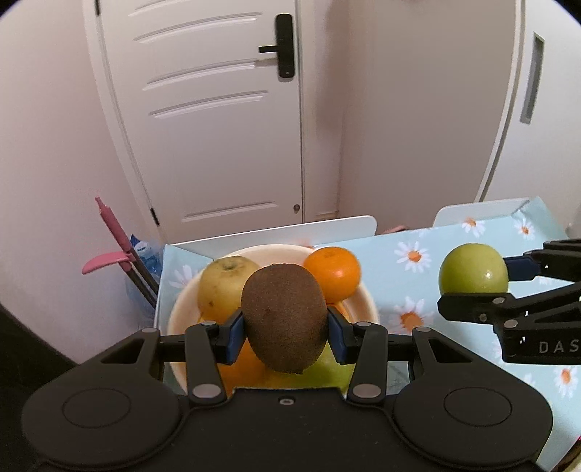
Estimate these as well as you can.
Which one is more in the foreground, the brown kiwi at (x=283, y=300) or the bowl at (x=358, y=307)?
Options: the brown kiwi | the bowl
the brown kiwi
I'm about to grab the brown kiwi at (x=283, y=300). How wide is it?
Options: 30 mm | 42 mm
42 mm
